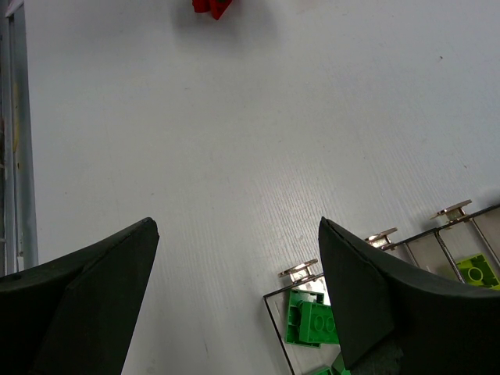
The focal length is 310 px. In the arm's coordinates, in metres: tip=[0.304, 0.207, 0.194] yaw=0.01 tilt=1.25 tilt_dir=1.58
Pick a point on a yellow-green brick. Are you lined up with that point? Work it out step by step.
Yellow-green brick: pixel (478, 269)
Where the gripper would land, going straight down: (246, 269)
Error right in the picture ≈ 0.220 m
Error up in the picture ≈ -0.003 m
Picture right, in the arm's axes = (cos(yaw), sin(yaw)) = (cos(0.01), sin(0.01)) = (1.000, 0.010)
Picture up, in the arm's axes = (-sin(yaw), cos(yaw)) = (-0.010, 1.000)
Move = error right × picture right + error up × picture up = 0.220 × (1.000, 0.010) + (-0.003) × (-0.010, 1.000) = (0.220, -0.001) m
Target = tip + move = (0.304, 0.207) + (0.220, -0.001) = (0.524, 0.206) m
Length of the move = √(0.220² + (-0.001)²) = 0.220 m
Lined up (within 0.02 m)? 0.220 ≥ 0.02, so no
